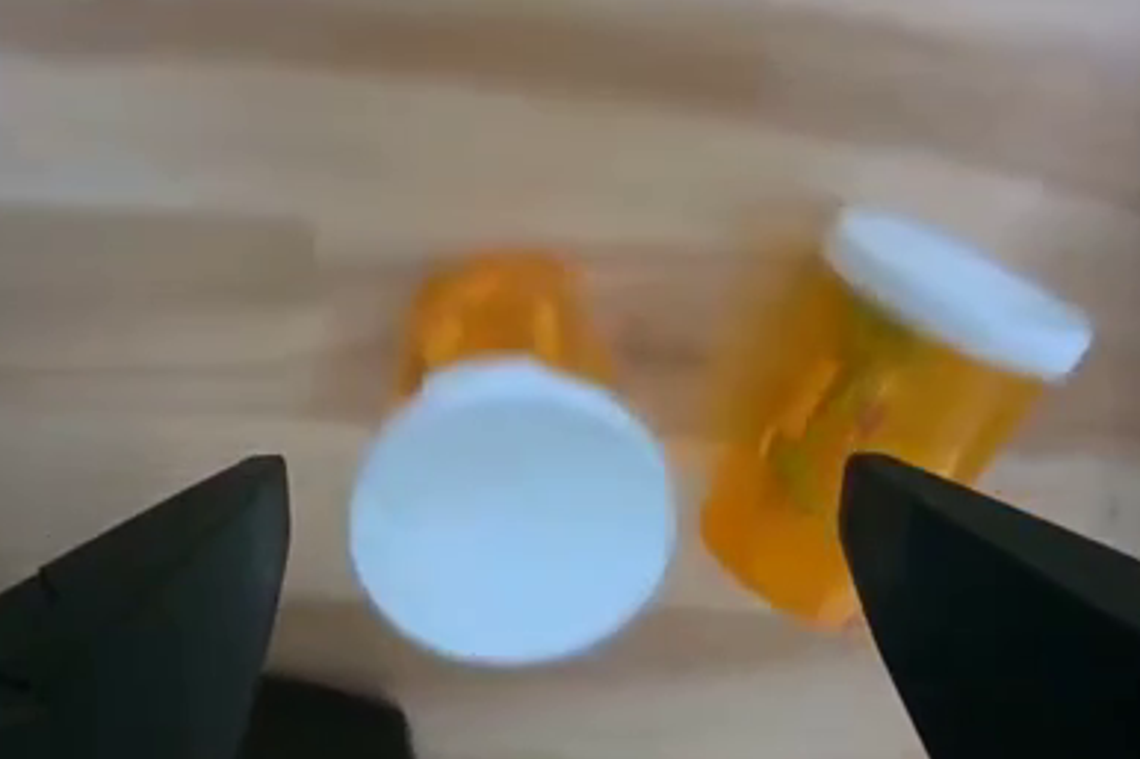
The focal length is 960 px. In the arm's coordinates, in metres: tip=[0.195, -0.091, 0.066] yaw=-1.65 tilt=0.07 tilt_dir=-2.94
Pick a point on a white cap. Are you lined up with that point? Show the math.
White cap: pixel (512, 503)
Going straight down, the gripper lands at: (556, 400)
Offset right in the picture ≈ -0.006 m
Offset up in the picture ≈ -0.015 m
Picture right, in the arm's axes = (cos(yaw), sin(yaw)) = (cos(-1.65), sin(-1.65)) = (-0.079, -0.997)
Picture up, in the arm's axes = (-sin(yaw), cos(yaw)) = (0.997, -0.079)
Move = offset right * picture right + offset up * picture up = -0.006 * (-0.079, -0.997) + (-0.015) * (0.997, -0.079) = (-0.014, 0.007) m
Target = tip + move = (0.195, -0.091) + (-0.014, 0.007) = (0.181, -0.084) m
Distance to move = sqrt((-0.014)^2 + 0.007^2) = 0.016 m
Lined up (within 0.02 m)? 0.016 < 0.02, so yes
